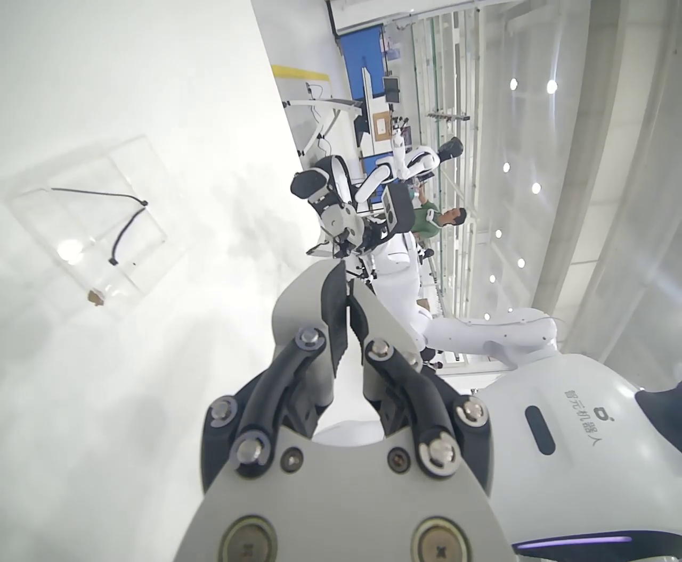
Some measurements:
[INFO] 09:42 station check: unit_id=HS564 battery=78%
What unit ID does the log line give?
HS564
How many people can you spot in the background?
Just one.
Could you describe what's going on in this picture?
A gripper points across a white tabletop in a large, brightly lit indoor space, and the view is turned sideways. A clear container with a thin dark cord-like item sits on the table, and a white robot body is close by. Farther back there are more robots, some work tables and a person in a green top.
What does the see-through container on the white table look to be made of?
It looks like it's made of clear plastic.
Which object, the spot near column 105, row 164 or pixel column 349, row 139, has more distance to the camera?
Pixel column 349, row 139.
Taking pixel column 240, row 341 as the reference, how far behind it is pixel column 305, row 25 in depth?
247.2 centimeters.
